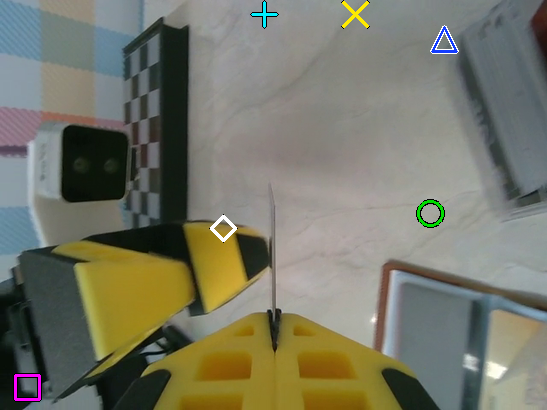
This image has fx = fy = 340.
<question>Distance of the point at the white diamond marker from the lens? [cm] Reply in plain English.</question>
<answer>The depth is 20.1 cm.</answer>
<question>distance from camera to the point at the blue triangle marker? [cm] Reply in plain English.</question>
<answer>The camera is 23.2 cm from the point at the blue triangle marker.</answer>
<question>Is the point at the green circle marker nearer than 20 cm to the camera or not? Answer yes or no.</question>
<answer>no</answer>
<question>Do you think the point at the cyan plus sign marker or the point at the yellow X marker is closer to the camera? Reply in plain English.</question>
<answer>Looks like the point at the yellow X marker.</answer>
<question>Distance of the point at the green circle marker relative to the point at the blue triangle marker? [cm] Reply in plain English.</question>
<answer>About 12.2 cm.</answer>
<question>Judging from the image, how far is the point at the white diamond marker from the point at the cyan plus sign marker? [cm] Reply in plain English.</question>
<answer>That's roughly 28.8 cm.</answer>
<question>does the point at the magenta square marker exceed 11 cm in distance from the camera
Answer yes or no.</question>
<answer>yes</answer>
